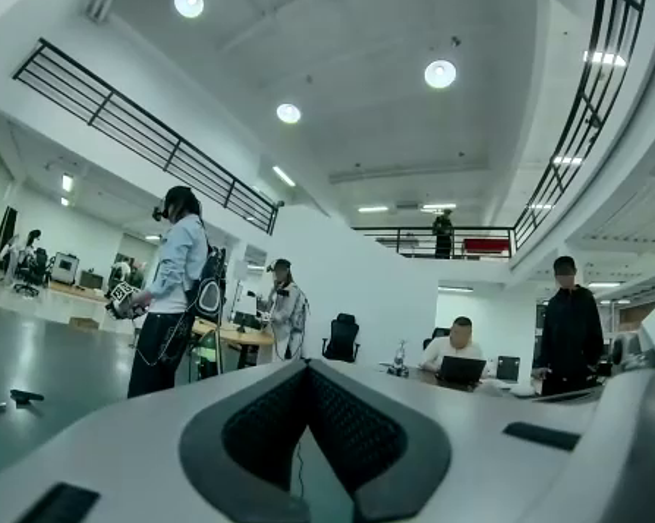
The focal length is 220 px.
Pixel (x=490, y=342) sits 196 inches from the camera.
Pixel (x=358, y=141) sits 222 inches from the camera.
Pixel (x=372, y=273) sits 169 inches from the camera.
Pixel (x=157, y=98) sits 108 inches from the camera.
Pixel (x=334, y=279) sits 178 inches from the camera.
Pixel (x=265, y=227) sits 212 inches from the camera.
